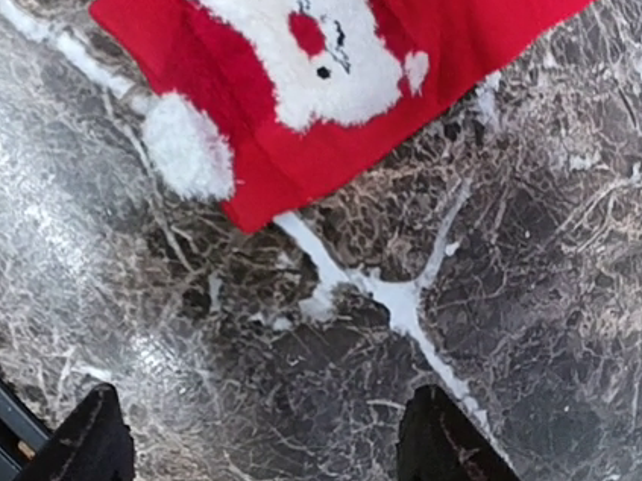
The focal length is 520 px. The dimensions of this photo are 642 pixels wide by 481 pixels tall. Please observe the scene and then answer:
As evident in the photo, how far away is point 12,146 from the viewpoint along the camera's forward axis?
118 millimetres

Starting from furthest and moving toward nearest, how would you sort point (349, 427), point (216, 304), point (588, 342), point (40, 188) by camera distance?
point (588, 342)
point (349, 427)
point (216, 304)
point (40, 188)

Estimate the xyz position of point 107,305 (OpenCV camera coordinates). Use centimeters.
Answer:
(-5.9, 1.8, 13.5)

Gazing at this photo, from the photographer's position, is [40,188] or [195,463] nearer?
[40,188]

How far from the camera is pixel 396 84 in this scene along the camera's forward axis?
0.131 meters

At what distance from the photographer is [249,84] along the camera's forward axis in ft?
0.407

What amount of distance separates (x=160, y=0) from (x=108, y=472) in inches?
4.05

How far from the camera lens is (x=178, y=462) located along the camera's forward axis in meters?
0.152

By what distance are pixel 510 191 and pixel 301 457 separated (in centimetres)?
11.1

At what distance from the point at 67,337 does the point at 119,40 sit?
0.083 meters

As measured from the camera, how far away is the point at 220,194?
12.0 centimetres

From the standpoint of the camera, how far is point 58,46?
0.115 m

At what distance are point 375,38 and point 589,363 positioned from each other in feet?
0.512

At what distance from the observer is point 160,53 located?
0.367ft

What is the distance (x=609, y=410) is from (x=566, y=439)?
26 millimetres

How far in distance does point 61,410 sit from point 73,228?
2.27 inches

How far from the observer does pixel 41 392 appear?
5.31 inches

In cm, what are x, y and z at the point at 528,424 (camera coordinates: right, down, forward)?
(8.5, 7.3, 19.1)

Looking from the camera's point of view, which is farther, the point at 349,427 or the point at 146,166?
the point at 349,427

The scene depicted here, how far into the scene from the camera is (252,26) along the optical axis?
0.383 feet

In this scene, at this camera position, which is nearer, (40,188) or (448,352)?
(40,188)

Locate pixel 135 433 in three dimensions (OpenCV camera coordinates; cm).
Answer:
(-5.6, 6.0, 14.6)

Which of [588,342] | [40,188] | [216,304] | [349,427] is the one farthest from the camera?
[588,342]
